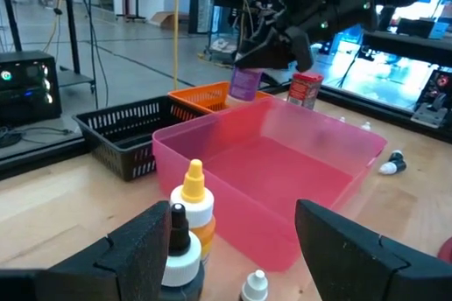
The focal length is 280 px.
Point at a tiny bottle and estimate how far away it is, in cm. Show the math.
Position in the image: (252, 298)
Opposite edges: (242, 290), (266, 297)
Size in the image = √((266 − 242)² + (297 − 290)²) = 25 px
True size ≈ 1.7 cm
Depth = focal length × true size / size in the image = 280 × 1.7 / 25 = 19.0 cm
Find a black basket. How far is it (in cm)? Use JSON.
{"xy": [118, 127], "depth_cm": 40.0}
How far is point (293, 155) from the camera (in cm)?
44.3
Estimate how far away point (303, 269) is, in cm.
25.7
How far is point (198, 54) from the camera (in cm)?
478.0
